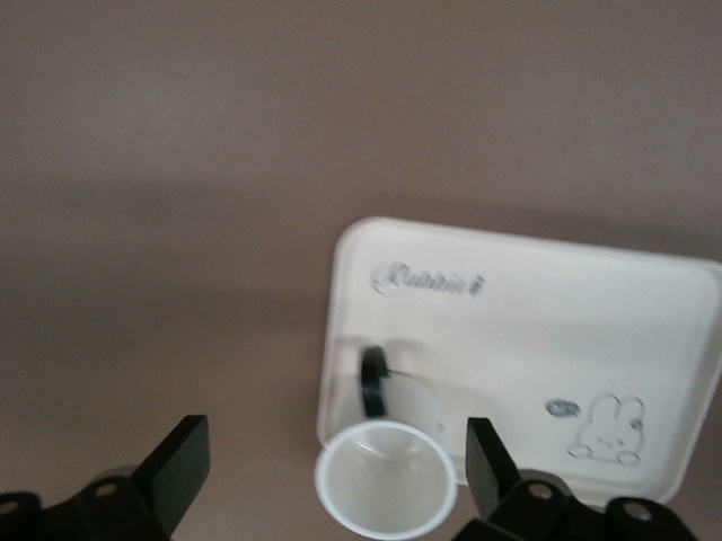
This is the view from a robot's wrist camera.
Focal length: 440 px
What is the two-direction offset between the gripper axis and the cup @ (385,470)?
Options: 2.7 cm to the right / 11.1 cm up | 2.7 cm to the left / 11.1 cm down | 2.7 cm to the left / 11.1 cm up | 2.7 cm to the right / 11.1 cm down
2.7 cm to the right / 11.1 cm down
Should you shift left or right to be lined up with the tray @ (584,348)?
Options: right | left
right
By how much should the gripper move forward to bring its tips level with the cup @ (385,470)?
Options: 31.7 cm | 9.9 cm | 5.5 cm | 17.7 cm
17.7 cm
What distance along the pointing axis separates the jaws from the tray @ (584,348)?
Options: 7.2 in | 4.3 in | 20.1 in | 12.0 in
7.2 in
